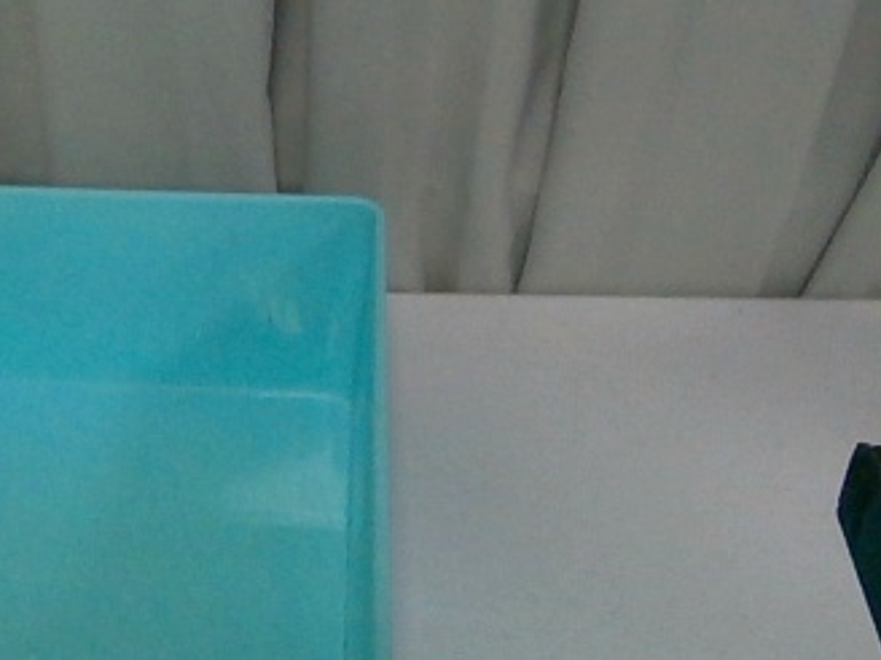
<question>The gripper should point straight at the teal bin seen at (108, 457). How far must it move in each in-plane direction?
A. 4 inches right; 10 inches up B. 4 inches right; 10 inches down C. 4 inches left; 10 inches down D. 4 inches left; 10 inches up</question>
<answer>C</answer>
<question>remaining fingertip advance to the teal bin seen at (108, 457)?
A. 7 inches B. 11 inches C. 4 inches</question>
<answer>B</answer>
